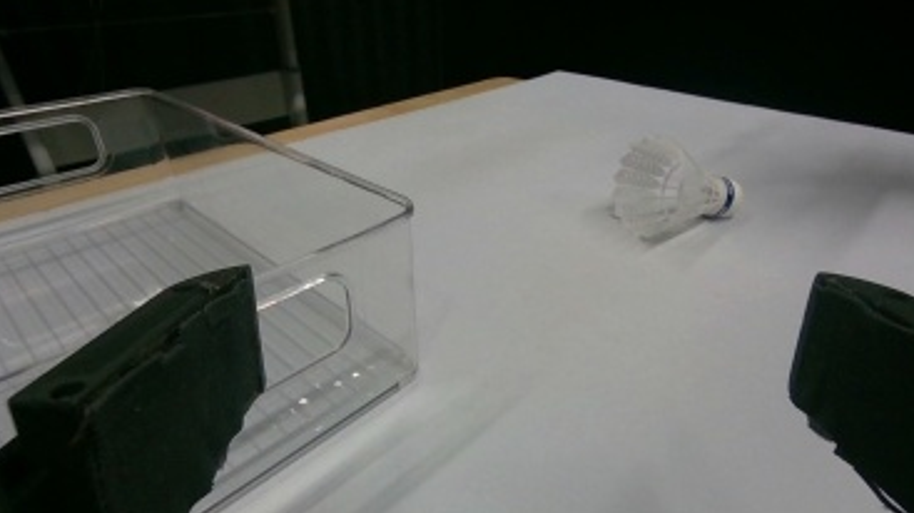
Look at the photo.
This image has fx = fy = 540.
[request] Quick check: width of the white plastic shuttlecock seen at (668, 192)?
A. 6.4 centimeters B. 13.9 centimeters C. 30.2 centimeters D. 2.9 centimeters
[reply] A.
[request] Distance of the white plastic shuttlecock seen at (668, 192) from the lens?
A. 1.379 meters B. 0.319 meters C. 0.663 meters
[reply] B.
